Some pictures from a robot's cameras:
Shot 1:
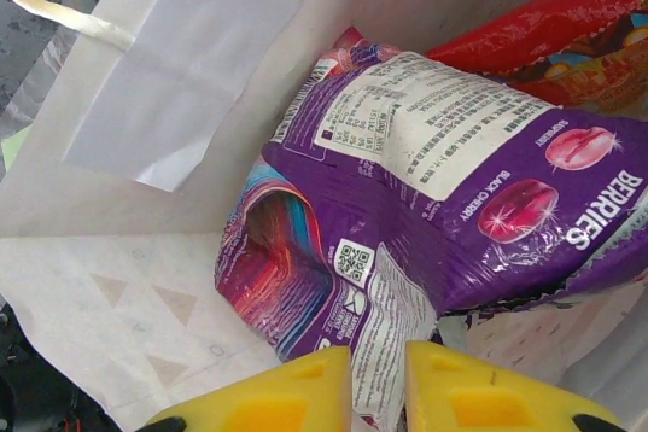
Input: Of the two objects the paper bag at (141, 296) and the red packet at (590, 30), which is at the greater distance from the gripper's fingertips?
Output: The red packet
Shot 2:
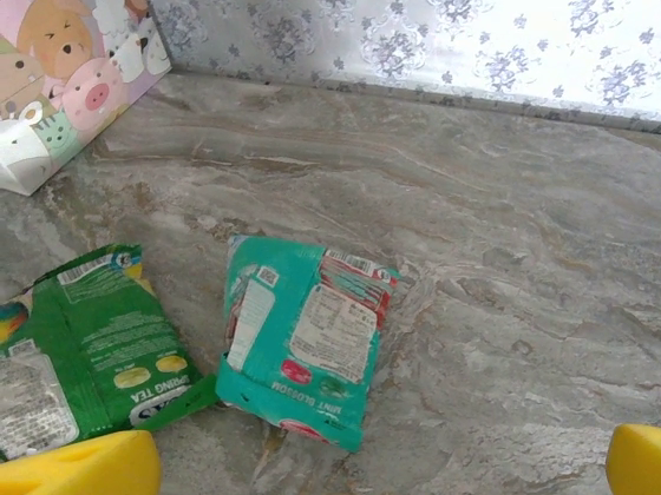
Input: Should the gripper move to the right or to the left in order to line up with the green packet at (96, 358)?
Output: Left
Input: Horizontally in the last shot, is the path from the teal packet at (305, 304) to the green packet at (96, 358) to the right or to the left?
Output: Left
